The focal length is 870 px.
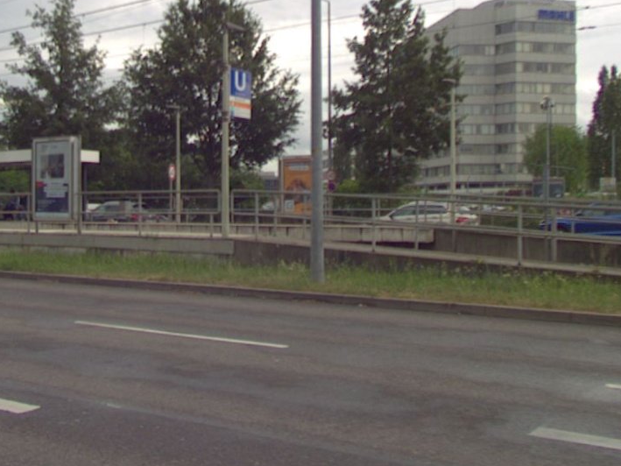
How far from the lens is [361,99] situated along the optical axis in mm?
40485

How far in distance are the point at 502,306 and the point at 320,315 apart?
7.32 ft

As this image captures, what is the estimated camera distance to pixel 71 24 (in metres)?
54.6

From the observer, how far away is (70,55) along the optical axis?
51.7m

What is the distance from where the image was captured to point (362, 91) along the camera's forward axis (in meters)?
41.2

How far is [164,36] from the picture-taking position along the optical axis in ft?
155

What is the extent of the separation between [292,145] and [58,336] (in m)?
37.0

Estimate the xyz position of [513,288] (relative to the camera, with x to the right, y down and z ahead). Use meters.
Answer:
(2.71, 0.73, 12.69)

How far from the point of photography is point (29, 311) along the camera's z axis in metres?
11.6

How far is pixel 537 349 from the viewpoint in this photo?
29.5 feet

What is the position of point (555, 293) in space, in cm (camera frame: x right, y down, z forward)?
(314, 75, 1223)

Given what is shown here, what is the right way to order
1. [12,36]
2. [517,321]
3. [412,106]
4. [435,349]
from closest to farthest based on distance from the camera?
[435,349]
[517,321]
[412,106]
[12,36]

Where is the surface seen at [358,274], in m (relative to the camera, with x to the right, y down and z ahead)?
(0.75, 0.65, 14.62)

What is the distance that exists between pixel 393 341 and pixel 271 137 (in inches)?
1434

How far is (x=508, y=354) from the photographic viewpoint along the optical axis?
8.75 metres

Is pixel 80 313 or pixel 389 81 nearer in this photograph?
pixel 80 313

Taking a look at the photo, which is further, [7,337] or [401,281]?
[401,281]

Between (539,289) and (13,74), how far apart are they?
1841 inches

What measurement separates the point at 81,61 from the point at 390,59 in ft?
65.5

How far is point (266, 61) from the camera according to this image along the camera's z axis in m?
47.5

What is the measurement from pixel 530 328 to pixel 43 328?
18.2ft

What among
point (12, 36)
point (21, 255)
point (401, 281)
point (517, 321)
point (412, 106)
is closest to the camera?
point (517, 321)

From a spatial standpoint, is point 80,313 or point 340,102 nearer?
point 80,313
